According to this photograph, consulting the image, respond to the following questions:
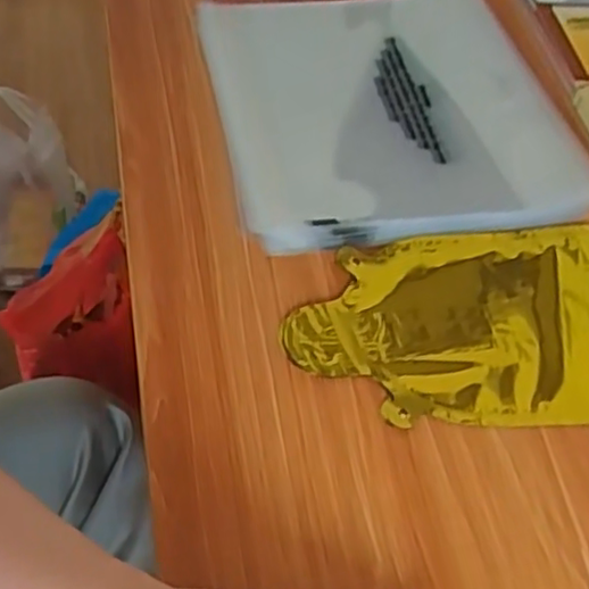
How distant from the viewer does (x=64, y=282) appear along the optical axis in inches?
22.85

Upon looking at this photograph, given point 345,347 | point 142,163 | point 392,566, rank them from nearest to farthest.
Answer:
1. point 392,566
2. point 345,347
3. point 142,163

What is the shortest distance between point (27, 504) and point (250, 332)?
145mm

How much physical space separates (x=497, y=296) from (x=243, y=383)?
5.84 inches

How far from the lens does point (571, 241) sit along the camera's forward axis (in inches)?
17.92

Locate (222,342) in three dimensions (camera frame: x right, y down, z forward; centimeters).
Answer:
(-3.9, 2.6, 38.1)

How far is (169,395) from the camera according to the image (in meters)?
0.36

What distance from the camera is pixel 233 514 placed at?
0.34 m

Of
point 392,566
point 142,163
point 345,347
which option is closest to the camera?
point 392,566

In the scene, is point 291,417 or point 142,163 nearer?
point 291,417

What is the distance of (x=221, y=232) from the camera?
41.9 cm

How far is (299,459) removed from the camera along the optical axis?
0.35 meters

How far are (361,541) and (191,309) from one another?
14.3 cm

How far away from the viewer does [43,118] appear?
1.31 m

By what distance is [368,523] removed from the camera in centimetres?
34.3

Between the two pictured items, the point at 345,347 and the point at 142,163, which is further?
the point at 142,163

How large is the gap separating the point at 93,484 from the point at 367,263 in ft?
0.69

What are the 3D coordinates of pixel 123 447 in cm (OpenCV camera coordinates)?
(-11.1, 9.8, 45.6)

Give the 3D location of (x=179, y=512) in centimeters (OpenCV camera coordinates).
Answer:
(-5.5, 10.2, 33.5)

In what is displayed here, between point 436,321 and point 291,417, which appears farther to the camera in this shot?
point 436,321

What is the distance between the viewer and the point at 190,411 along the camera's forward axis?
0.36m

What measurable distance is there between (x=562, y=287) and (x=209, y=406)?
21.1 cm
